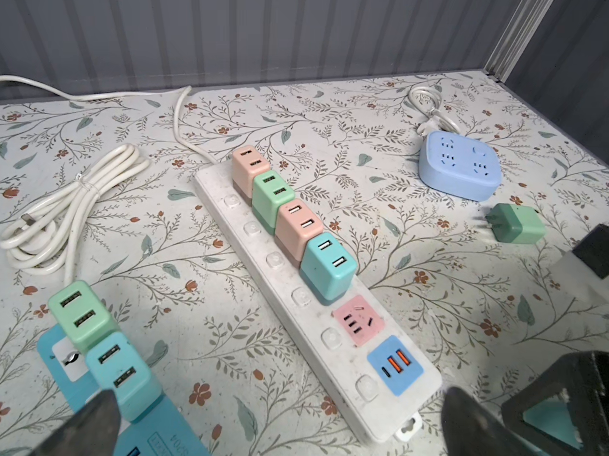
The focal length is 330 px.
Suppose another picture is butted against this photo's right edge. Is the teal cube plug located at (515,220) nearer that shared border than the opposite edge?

yes

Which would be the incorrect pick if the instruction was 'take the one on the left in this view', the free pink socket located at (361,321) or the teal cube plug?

the teal cube plug

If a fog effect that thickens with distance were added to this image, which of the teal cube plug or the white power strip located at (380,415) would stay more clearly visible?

the white power strip

